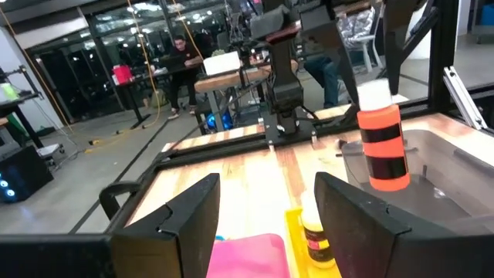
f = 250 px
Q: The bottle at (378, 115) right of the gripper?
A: Yes
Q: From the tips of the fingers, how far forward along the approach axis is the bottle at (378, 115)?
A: 4.3 inches
